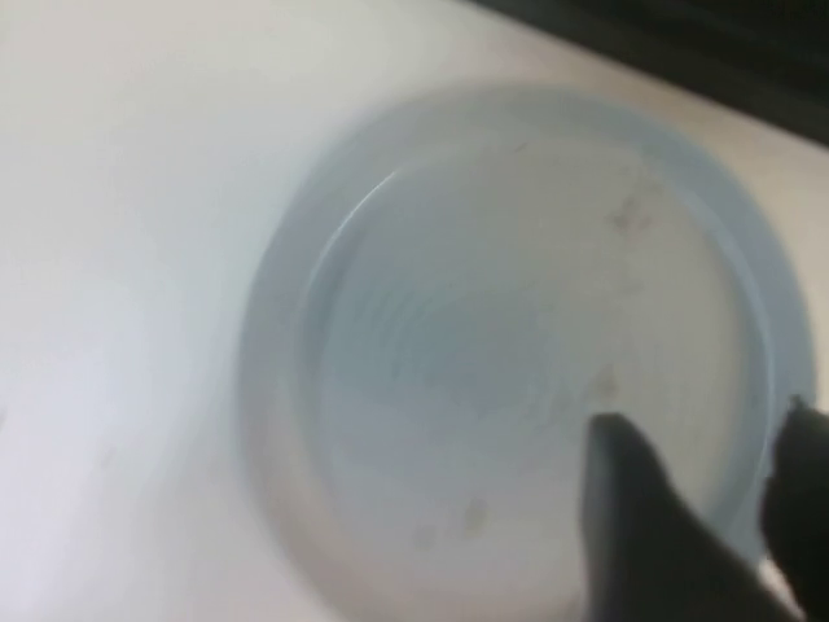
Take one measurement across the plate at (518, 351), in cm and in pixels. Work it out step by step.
Real size: about 19.6 cm
Opposite edges: (240, 353), (812, 353)
Apparent size = 812 - 240 = 572 px
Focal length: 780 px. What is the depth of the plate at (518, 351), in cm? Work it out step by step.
Distance from the camera = focal length * real size / apparent size = 780 * 19.6 / 572 = 26.7 cm
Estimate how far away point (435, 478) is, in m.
0.26
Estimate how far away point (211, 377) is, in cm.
31.0
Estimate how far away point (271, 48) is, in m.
0.33
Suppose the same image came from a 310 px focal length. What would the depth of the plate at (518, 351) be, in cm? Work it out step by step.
Distance from the camera = focal length * real size / apparent size = 310 * 19.6 / 572 = 10.6 cm
